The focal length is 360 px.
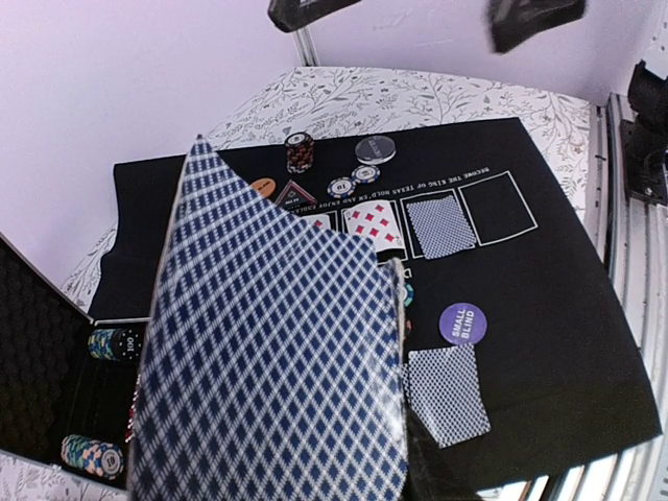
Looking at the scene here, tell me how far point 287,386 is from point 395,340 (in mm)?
31

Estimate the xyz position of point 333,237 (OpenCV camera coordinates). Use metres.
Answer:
(0.001, -0.002, 0.094)

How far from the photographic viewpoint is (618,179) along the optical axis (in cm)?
37.9

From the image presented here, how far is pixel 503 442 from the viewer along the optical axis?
239 mm

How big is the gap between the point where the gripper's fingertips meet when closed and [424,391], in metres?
0.220

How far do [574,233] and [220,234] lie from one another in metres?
0.384

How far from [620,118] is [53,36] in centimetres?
95.4

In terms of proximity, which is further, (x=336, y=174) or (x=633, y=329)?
(x=336, y=174)

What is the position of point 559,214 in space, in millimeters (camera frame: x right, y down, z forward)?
(259, -36, 346)

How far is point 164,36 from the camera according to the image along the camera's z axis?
21.25 inches

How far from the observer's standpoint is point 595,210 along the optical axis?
1.235 feet

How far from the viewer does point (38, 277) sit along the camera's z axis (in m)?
0.308

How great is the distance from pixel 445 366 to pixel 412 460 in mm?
250

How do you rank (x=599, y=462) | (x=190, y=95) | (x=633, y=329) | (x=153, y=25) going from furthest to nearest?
(x=190, y=95) → (x=153, y=25) → (x=633, y=329) → (x=599, y=462)

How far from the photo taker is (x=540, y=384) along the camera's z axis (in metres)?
0.257

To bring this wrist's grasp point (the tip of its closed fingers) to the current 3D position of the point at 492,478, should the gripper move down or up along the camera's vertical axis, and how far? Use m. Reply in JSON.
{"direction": "down", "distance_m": 0.134}

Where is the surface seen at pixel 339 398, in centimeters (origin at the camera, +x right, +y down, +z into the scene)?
(0.2, 3.1, 6.8)

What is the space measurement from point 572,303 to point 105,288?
0.610m

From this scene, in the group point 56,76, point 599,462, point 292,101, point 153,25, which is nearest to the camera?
point 599,462

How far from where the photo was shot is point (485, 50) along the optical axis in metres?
0.603

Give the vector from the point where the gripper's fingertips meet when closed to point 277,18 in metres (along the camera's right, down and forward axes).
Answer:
(-0.024, -0.153, 0.041)

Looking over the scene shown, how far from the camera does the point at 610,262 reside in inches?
12.64

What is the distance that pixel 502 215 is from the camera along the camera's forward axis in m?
0.378

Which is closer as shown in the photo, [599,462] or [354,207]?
[599,462]

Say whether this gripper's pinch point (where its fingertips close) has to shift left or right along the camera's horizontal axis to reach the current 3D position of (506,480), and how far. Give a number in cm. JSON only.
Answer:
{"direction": "right", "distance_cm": 14.0}

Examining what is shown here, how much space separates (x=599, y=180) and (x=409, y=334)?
37.0cm

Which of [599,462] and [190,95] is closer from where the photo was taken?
[599,462]
